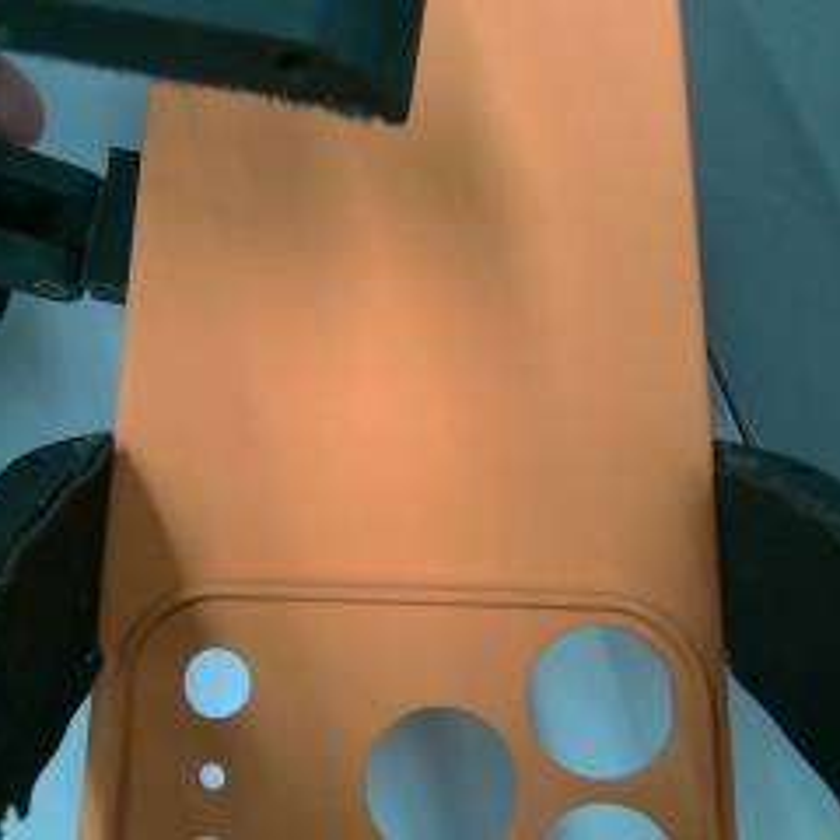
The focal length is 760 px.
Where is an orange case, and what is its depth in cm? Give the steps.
Pixel: (414, 470)
Edges: (120, 419), (705, 419)
Size in the image = 705 - 120 = 585 px
True size ≈ 6.9 cm
Depth = focal length * true size / size in the image = 760 * 6.9 / 585 = 9.0 cm
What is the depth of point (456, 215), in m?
0.093
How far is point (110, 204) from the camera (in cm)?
9.6
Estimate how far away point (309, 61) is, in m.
0.063
